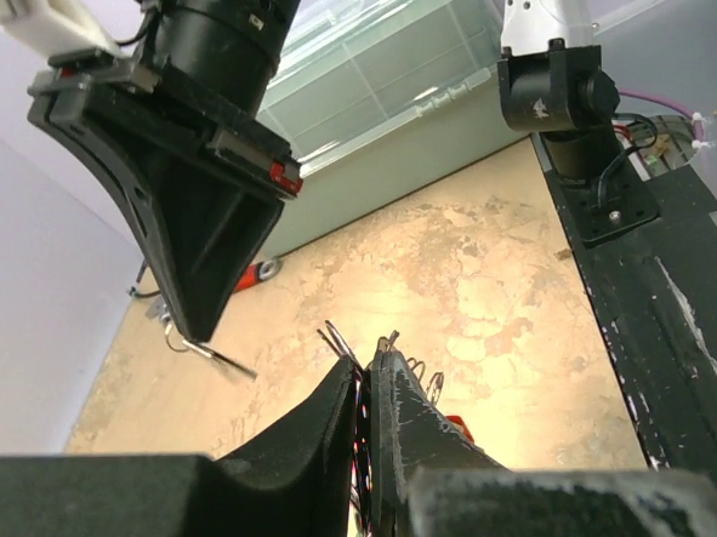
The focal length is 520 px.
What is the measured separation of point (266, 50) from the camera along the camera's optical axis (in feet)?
0.79

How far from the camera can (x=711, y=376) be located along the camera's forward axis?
1.090ft

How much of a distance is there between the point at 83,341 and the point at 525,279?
0.71 m

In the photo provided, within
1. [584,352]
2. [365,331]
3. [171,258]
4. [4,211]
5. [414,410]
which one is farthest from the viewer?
[4,211]

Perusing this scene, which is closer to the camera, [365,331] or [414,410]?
[414,410]

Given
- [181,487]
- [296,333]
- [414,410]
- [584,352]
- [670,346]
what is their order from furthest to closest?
1. [296,333]
2. [584,352]
3. [670,346]
4. [414,410]
5. [181,487]

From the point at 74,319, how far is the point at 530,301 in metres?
0.73

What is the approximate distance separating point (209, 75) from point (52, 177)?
83.5 centimetres

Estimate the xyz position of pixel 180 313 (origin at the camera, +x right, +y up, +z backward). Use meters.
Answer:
(-0.083, -0.021, -0.252)

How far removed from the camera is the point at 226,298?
0.27m

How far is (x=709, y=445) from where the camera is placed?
0.31 metres

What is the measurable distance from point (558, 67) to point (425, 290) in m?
0.25

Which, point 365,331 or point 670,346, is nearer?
point 670,346

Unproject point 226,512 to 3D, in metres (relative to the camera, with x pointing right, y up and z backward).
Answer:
(-0.009, -0.018, -0.038)

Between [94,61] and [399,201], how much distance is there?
1.633ft

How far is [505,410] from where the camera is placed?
40.9cm

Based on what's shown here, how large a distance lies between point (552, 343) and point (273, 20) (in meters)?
0.32

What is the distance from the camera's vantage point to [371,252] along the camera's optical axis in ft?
2.09

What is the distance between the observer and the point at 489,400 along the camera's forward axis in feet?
1.39

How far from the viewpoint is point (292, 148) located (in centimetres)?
60.7

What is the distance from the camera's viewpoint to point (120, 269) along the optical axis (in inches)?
38.60

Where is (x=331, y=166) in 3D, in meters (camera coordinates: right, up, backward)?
(-0.030, 0.119, -0.617)

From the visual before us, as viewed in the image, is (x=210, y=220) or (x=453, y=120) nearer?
(x=210, y=220)
